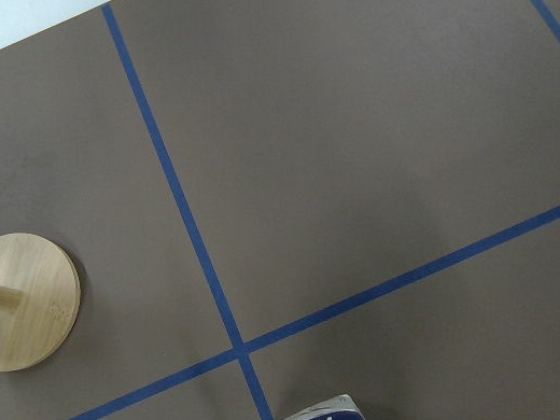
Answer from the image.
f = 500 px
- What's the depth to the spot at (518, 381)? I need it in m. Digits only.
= 0.413
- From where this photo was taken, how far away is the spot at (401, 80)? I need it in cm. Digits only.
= 49.6
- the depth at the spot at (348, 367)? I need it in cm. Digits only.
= 42.6
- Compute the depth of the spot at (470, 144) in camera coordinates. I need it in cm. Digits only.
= 47.3
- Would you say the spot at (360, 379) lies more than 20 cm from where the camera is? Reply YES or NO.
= YES
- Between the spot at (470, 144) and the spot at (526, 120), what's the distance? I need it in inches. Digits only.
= 2.2
